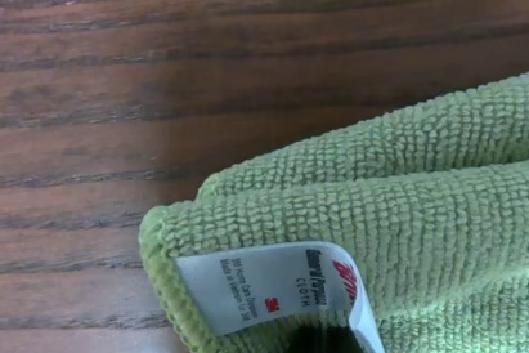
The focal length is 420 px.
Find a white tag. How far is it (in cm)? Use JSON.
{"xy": [260, 284], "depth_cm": 8.1}
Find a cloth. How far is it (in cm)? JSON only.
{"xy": [520, 201], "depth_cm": 7.8}
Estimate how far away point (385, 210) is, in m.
0.078
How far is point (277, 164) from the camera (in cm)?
8.4
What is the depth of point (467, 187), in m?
0.078
